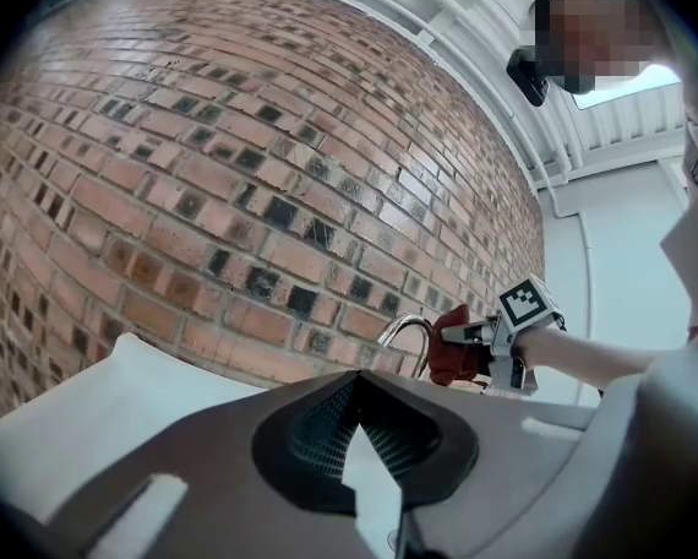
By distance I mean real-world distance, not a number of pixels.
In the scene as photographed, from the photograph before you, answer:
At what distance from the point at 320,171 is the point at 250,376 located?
1.301 ft

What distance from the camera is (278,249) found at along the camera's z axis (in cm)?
29.8

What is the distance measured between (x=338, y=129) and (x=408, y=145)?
209 mm

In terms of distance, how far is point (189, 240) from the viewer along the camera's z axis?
0.237 metres

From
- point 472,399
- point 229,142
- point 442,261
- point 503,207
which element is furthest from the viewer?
point 503,207

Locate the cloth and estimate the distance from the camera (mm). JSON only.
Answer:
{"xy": [452, 358], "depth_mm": 286}

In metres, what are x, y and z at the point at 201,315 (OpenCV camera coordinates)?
(-0.230, 0.055, 0.242)

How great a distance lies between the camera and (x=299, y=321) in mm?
308

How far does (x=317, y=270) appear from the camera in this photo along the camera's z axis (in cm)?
32.6

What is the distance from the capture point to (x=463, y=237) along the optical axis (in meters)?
0.516

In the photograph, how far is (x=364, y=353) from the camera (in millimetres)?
358

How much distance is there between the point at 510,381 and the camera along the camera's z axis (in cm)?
20.0

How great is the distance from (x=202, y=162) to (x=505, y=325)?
1.781ft

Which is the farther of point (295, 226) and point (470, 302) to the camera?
point (470, 302)

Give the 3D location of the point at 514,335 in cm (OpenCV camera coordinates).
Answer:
(22.3, 7.4, 19.1)

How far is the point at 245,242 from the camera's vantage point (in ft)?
0.905

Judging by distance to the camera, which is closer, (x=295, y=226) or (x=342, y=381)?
(x=342, y=381)

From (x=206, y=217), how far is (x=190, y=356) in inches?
8.78

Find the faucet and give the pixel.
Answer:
(423, 327)
